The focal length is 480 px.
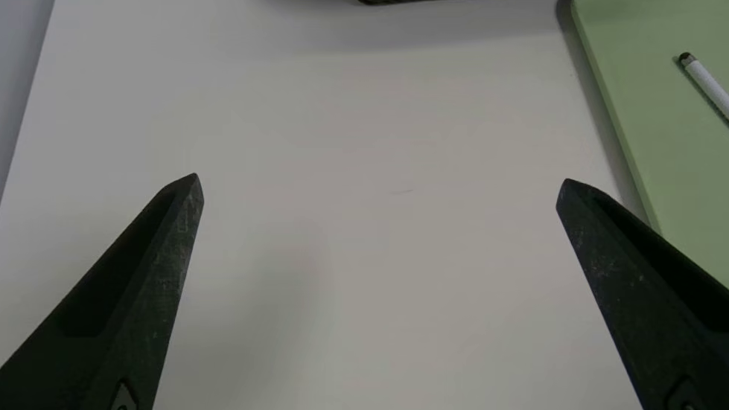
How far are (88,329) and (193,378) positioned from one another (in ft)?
0.716

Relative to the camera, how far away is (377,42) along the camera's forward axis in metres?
0.373

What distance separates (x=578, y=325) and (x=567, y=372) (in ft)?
0.092

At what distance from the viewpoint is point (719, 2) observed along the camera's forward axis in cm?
38.4

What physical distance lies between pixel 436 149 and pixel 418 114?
0.031m

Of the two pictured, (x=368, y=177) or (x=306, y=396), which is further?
(x=368, y=177)

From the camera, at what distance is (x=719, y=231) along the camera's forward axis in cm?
30.4

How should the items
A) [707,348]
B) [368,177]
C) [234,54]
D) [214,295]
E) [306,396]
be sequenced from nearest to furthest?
[707,348]
[306,396]
[214,295]
[368,177]
[234,54]

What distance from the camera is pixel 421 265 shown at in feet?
0.972

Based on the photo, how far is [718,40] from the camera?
36.8 cm

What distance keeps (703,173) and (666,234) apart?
0.180 ft

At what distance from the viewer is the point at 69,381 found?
0.064 meters

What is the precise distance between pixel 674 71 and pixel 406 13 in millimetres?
202

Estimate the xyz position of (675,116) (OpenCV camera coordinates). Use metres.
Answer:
(0.214, -0.061, 0.339)

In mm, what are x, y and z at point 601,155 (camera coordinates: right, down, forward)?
(158, -34, 329)

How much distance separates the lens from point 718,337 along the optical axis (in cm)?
7.4

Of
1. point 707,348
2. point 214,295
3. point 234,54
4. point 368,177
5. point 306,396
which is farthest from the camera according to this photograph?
point 234,54

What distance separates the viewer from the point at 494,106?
1.136ft

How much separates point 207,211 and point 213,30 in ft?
0.526

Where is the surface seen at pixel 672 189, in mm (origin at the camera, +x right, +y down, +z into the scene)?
(197, -10, 315)

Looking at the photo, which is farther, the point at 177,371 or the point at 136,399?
the point at 177,371

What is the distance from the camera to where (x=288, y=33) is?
1.237ft

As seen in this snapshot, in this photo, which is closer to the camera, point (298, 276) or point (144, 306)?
point (144, 306)
